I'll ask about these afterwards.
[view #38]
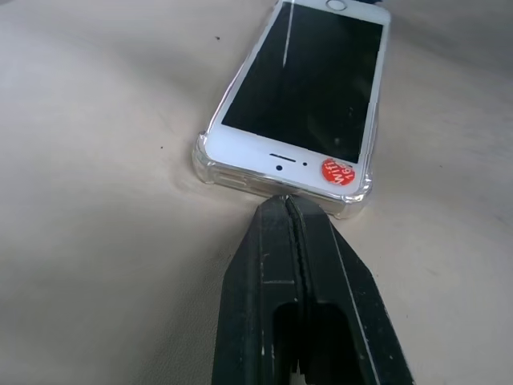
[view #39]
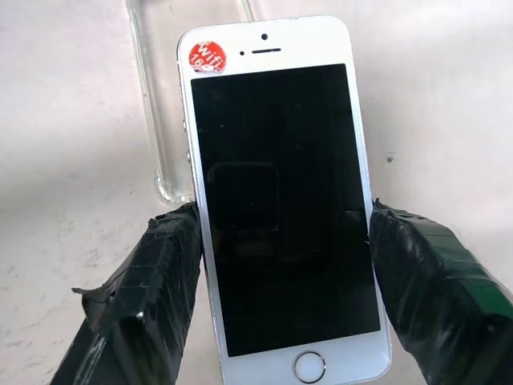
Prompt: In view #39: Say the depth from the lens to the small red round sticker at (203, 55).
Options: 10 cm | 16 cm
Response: 10 cm

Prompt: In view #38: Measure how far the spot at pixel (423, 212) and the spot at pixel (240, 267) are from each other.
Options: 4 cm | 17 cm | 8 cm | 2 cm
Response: 8 cm

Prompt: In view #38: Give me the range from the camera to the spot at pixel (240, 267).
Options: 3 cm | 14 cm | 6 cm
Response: 6 cm

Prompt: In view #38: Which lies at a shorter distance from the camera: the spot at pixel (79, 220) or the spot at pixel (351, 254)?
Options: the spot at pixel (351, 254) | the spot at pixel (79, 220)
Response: the spot at pixel (351, 254)

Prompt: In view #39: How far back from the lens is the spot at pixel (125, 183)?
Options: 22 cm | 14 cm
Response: 14 cm

